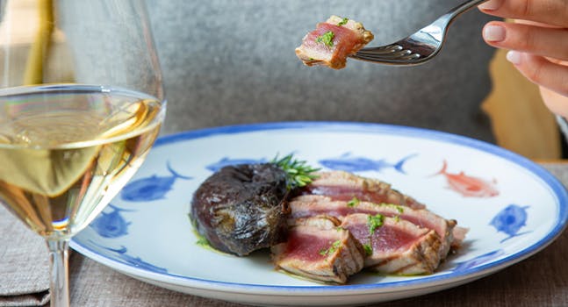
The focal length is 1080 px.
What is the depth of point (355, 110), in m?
0.92
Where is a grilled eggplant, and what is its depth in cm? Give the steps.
Location: (242, 208)
Edge pixels: (196, 229), (287, 188)
Span in the image = √((287 − 196)² + (229 − 188)²) = 100 px
True span ≈ 5.7 cm
Depth = focal length × true span / span in the image = 1080 × 5.7 / 100 = 61.6 cm
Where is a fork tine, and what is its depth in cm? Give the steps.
Location: (386, 58)
Edge pixels: (351, 56), (420, 57)
Span in the image = √((420 − 351)² + (57 − 56)²) = 69 px
True span ≈ 3.8 cm
Depth = focal length × true span / span in the image = 1080 × 3.8 / 69 = 59.5 cm
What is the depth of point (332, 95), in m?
0.92
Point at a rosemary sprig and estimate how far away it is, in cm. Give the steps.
Location: (296, 171)
Edge pixels: (275, 157), (311, 181)
Span in the image = √((311 − 275)² + (181 − 157)²) = 43 px
True span ≈ 2.7 cm
Depth = focal length × true span / span in the image = 1080 × 2.7 / 43 = 67.8 cm
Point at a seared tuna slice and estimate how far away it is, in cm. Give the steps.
Location: (373, 209)
Edge pixels: (291, 200), (454, 228)
Span in the image = √((454 − 291)² + (228 − 200)²) = 165 px
True span ≈ 9.6 cm
Depth = focal length × true span / span in the image = 1080 × 9.6 / 165 = 62.8 cm
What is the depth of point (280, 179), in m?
0.65
